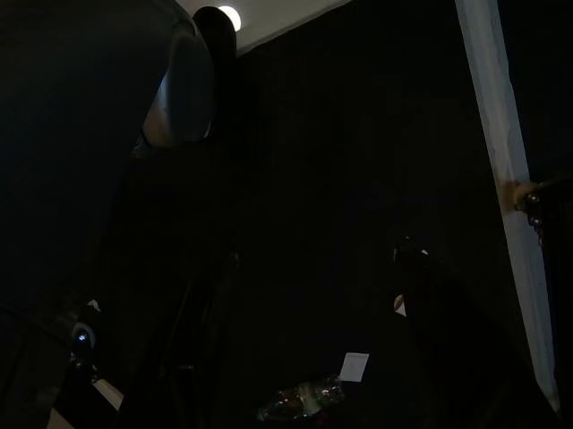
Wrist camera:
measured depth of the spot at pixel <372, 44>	0.53 metres.
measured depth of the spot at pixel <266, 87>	0.55 metres.
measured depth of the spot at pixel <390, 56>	0.54 metres.
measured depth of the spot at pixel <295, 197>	0.60 metres.
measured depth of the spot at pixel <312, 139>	0.57 metres.
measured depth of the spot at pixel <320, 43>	0.53 metres.
